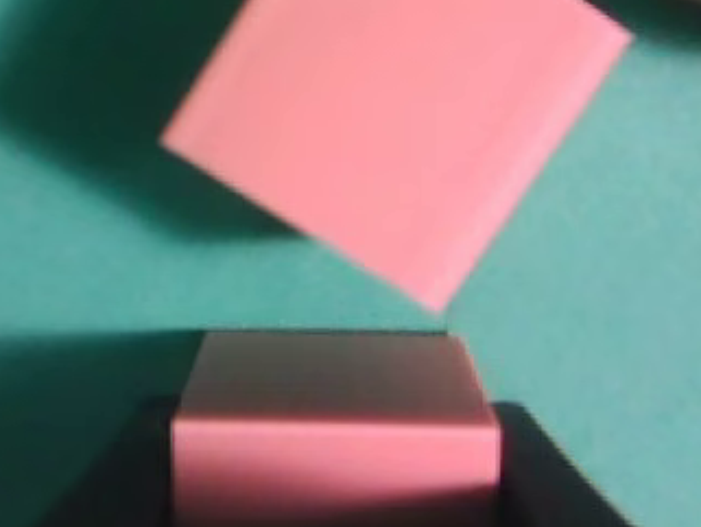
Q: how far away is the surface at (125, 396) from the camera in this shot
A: Roughly 0.130 m.
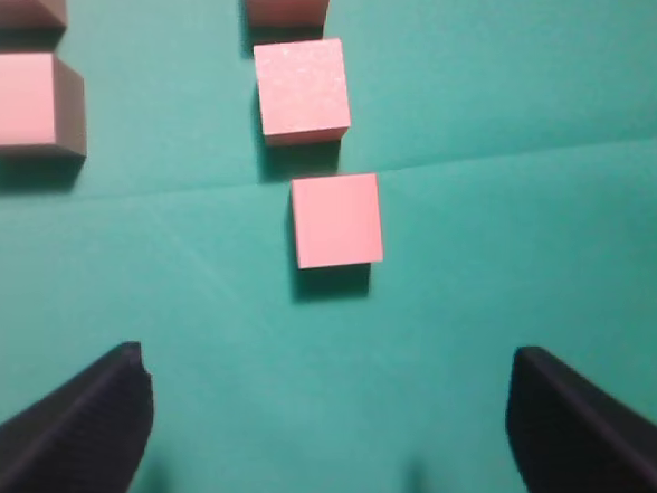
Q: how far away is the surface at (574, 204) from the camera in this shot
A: Roughly 0.219 m.
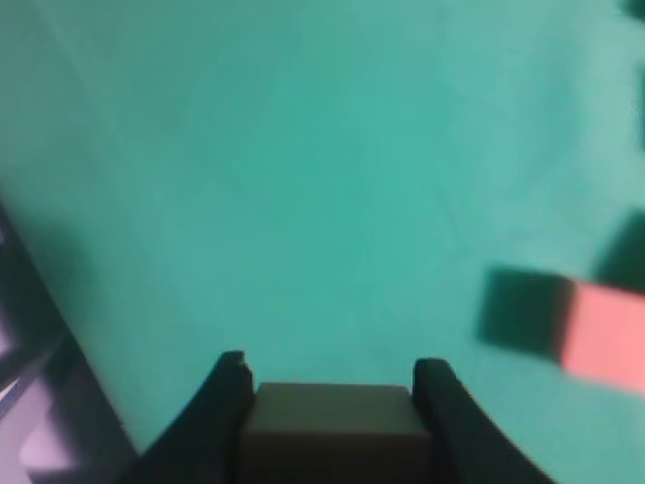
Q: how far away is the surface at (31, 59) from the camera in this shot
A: Roughly 0.270 m.
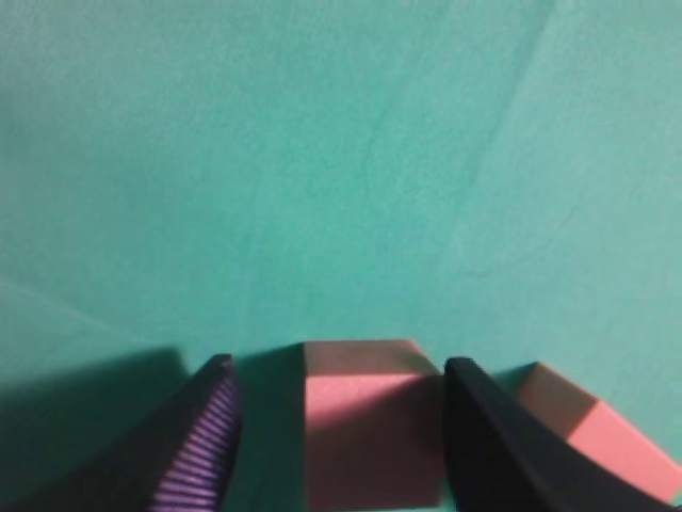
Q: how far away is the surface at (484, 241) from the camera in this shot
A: Roughly 0.145 m.
